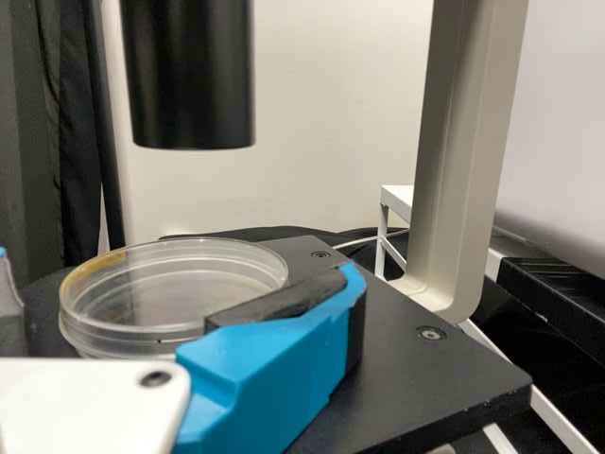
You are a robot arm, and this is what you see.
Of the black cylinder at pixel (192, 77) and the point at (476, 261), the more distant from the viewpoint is the point at (476, 261).
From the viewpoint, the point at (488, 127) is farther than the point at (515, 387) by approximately 0.06 m.
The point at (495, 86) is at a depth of 0.21 m.
